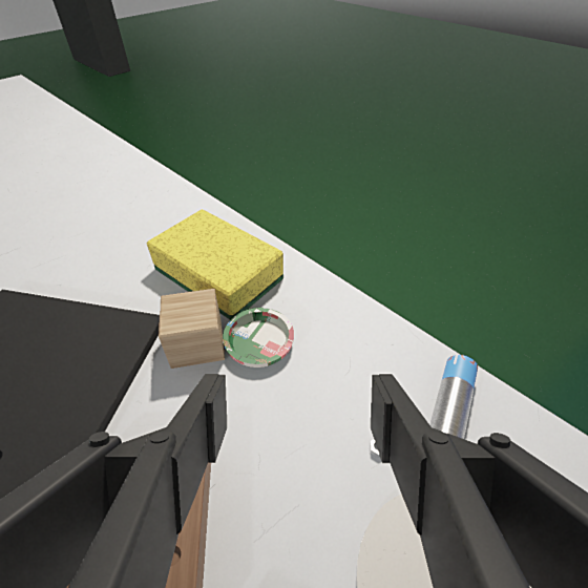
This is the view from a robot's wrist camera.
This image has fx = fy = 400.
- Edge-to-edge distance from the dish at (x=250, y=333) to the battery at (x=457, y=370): 0.11 meters
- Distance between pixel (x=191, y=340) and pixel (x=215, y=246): 0.10 meters
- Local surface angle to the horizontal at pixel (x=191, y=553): 0°
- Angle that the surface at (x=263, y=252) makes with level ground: 0°
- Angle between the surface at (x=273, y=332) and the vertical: 90°
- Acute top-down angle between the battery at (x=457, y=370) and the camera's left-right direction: 64°
